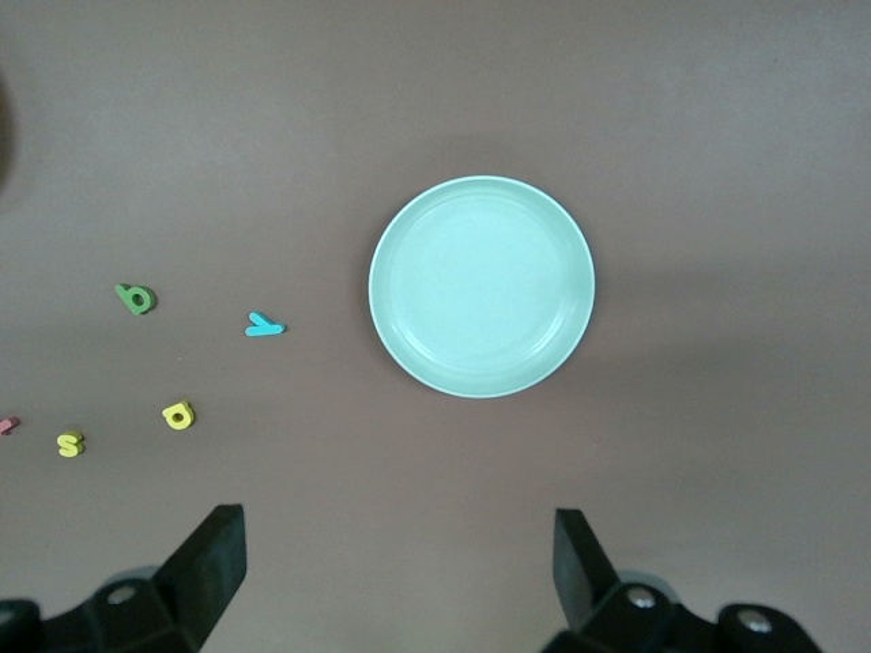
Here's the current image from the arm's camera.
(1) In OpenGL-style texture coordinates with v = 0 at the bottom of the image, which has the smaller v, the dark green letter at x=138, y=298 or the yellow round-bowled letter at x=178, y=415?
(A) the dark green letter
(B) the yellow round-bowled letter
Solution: (B) the yellow round-bowled letter
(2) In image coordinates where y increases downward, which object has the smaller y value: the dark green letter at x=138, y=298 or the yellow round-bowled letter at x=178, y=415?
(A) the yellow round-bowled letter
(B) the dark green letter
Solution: (B) the dark green letter
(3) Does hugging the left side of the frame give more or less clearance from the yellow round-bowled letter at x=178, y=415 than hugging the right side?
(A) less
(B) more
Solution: (A) less
